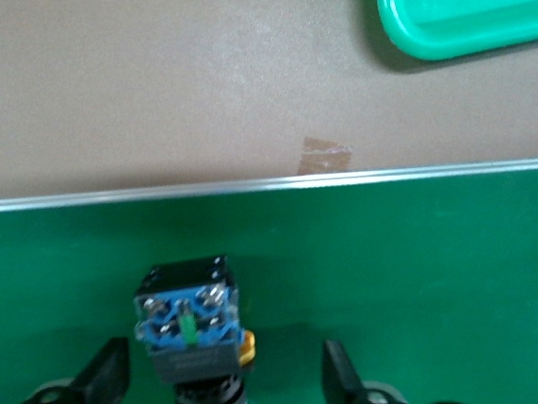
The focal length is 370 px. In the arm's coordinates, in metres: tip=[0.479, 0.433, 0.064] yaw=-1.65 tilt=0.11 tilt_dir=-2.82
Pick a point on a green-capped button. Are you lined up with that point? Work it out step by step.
Green-capped button: at (189, 334)
Where the gripper would land: (229, 352)
Gap right in the picture ≈ -0.012 m
Gap up in the picture ≈ 0.026 m
Picture right, in the arm's axes = (cos(yaw), sin(yaw)) = (cos(-1.65), sin(-1.65)) = (-0.079, -0.997)
Picture up, in the arm's axes = (-sin(yaw), cos(yaw)) = (0.997, -0.079)
Move = gap right * picture right + gap up * picture up = -0.012 * (-0.079, -0.997) + 0.026 * (0.997, -0.079) = (0.027, 0.010) m
New position = tip + move = (0.479, 0.433) + (0.027, 0.010) = (0.506, 0.443) m
Distance to move = sqrt(0.027^2 + 0.010^2) = 0.029 m
Lined up (within 0.02 m)? 0.029 >= 0.02, so no
